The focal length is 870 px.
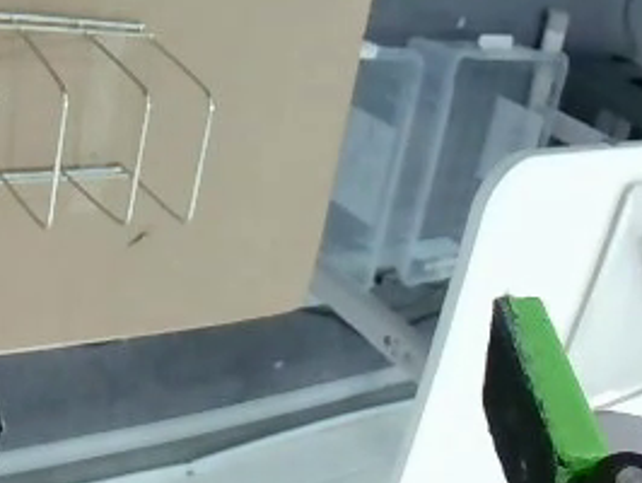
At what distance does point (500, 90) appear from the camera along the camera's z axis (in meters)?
1.888

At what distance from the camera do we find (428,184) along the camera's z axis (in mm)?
1882

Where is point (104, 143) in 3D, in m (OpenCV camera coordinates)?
(-0.124, -0.055, 0.494)

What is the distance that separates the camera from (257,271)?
607 millimetres

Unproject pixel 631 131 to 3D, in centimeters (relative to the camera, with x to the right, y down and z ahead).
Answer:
(73.9, -24.7, 199.8)

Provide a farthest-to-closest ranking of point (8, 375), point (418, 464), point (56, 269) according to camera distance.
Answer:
point (8, 375) → point (418, 464) → point (56, 269)

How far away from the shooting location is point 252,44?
20.51 inches

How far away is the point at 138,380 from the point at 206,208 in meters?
1.322

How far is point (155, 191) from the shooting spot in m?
0.530

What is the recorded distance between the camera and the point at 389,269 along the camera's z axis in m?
1.972

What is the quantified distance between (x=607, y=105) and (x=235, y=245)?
160.3cm

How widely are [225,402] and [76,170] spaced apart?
154.7 centimetres

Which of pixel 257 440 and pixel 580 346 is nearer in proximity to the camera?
pixel 580 346

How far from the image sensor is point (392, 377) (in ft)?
7.555

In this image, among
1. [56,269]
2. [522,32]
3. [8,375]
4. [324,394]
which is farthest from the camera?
[324,394]

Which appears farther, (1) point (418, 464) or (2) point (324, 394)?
(2) point (324, 394)

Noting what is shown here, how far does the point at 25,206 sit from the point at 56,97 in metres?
0.067

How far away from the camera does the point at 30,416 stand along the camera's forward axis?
5.515ft

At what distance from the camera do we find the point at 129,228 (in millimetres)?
530

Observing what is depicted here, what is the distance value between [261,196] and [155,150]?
8.9 cm

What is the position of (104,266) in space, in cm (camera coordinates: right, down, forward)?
(-13.2, 1.7, 53.3)

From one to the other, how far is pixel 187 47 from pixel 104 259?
140 mm
